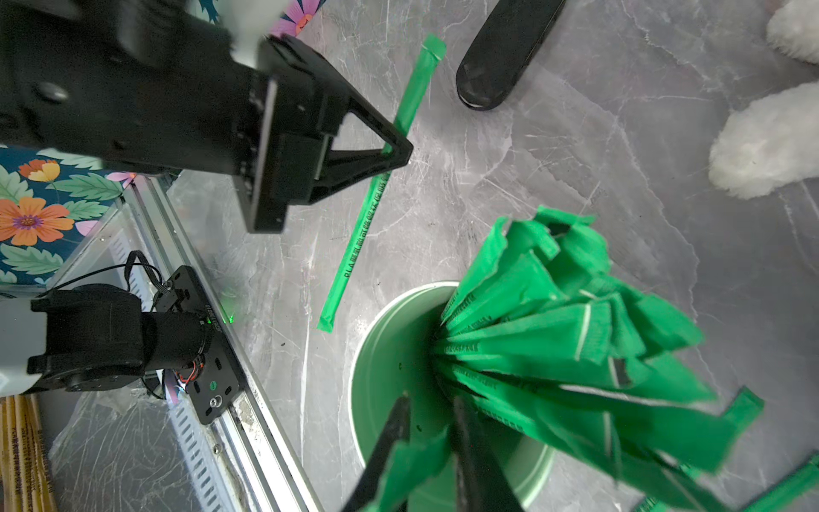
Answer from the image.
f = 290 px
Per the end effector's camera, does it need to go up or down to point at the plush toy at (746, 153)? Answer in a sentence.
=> The answer is up.
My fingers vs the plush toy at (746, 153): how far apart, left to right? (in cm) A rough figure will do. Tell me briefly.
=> About 24 centimetres right, I think.
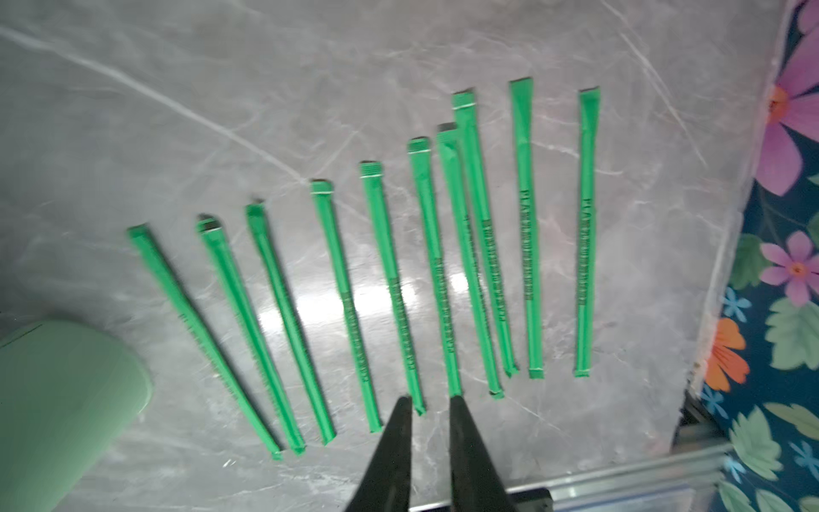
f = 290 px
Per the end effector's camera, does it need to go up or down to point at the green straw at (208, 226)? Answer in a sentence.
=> The answer is up.
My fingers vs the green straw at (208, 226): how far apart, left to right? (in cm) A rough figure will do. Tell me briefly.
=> About 15 centimetres left, I think.
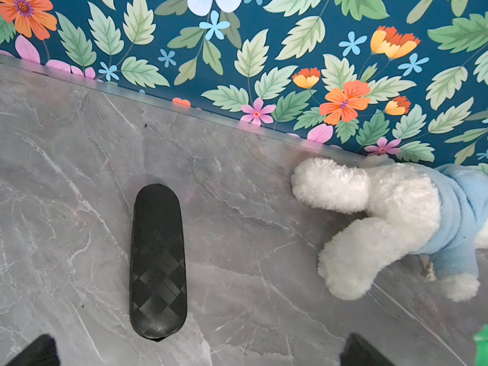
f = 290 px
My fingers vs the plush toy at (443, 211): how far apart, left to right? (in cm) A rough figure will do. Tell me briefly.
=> About 29 centimetres right, I think.
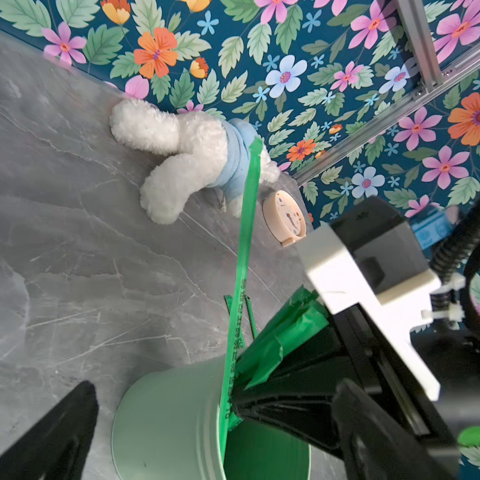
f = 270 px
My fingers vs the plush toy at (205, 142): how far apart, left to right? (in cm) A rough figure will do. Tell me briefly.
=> About 2 centimetres left, I think.
